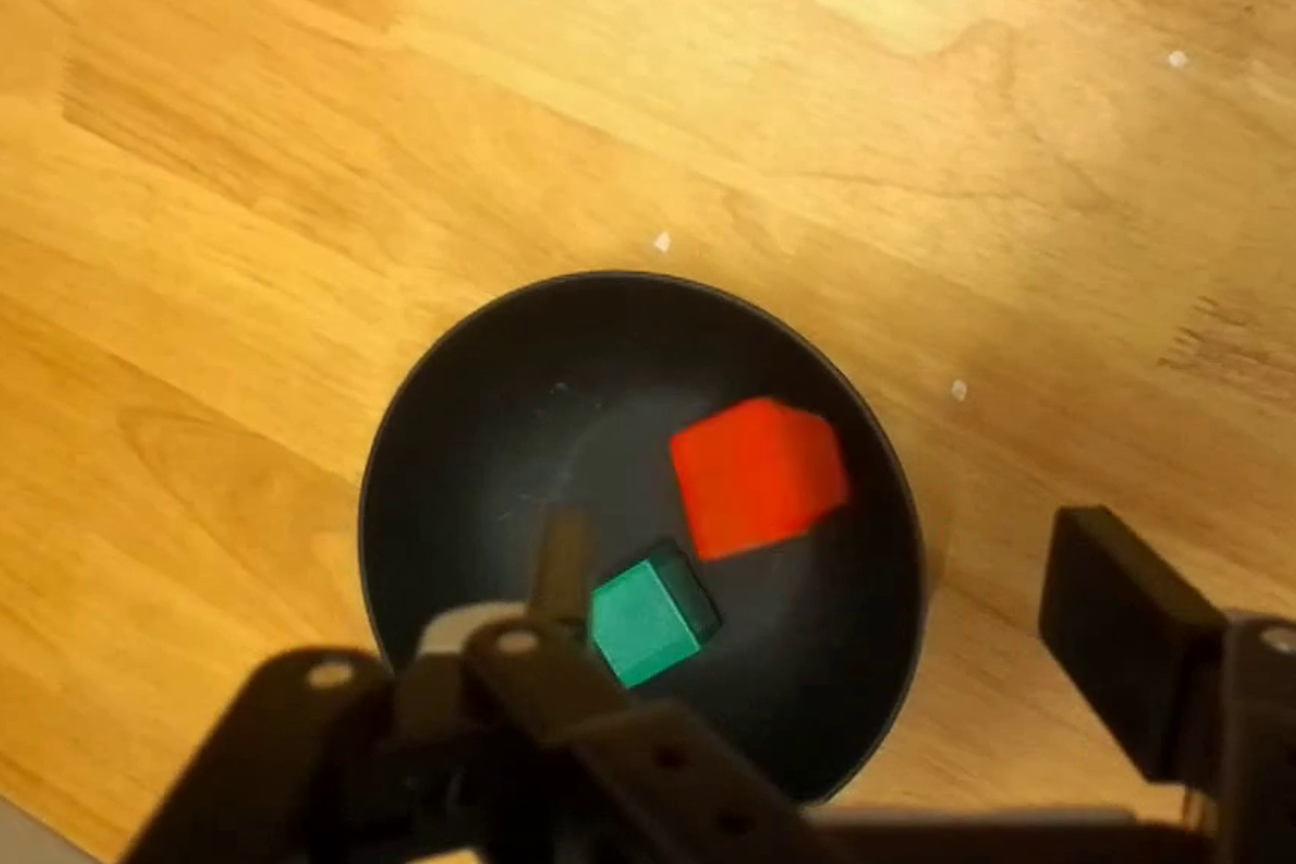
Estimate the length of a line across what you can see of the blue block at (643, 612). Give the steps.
Actual span ≈ 3.5 cm
Edges: (619, 573), (677, 664)
Span in pixels = √((677 - 619)² + (664 - 573)²) = 108 px
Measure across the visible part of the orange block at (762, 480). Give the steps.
Actual span ≈ 4.4 cm
Edges: (743, 401), (778, 543)
Span in pixels = √((778 - 743)² + (543 - 401)²) = 146 px
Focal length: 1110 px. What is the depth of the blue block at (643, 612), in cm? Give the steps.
Distance = focal length × actual span / span in pixels = 1110 × 3.5 / 108 = 36.0 cm
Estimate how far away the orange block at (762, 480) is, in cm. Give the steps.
Distance = focal length × actual span / span in pixels = 1110 × 4.4 / 146 = 33.5 cm
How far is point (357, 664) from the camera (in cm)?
11.3
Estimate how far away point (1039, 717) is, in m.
0.35
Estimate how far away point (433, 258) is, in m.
0.39
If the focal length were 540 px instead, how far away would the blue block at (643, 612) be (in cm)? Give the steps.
Distance = focal length × actual span / span in pixels = 540 × 3.5 / 108 = 17.5 cm
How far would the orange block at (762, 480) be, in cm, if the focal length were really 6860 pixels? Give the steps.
Distance = focal length × actual span / span in pixels = 6860 × 4.4 / 146 = 206.7 cm
